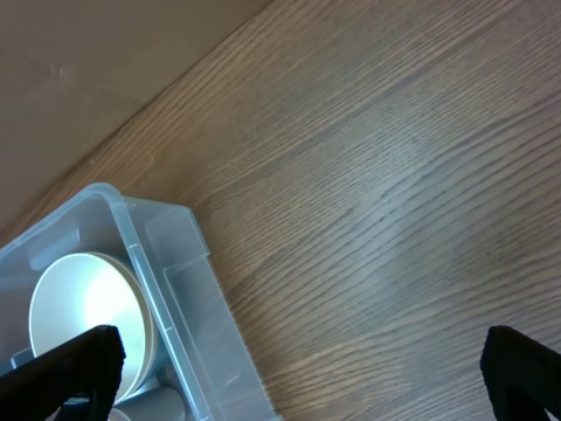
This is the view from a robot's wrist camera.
Tool tip moves 69cm along its heading. Still short of the white bowl at [88, 296] afterwards? Reply YES or NO.
NO.
Could you work out how far sideways the hand needs to shift to line up with the white bowl at [88, 296]?
25cm to the left.
